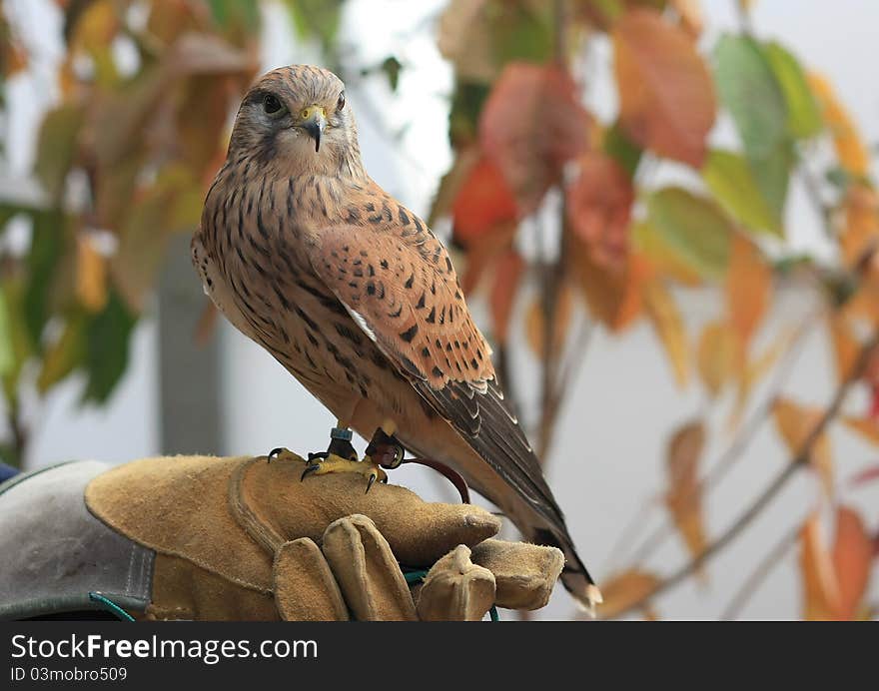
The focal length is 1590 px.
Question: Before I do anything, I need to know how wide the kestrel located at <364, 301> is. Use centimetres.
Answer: Approximately 10.1 centimetres.

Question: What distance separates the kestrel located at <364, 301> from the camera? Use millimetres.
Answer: Close to 798 millimetres.

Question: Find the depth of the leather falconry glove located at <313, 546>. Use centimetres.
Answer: About 75.3 centimetres from the camera.

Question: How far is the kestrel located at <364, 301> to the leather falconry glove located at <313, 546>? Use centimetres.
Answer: They're about 12.8 centimetres apart.

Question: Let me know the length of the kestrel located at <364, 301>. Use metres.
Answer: 0.307 metres.

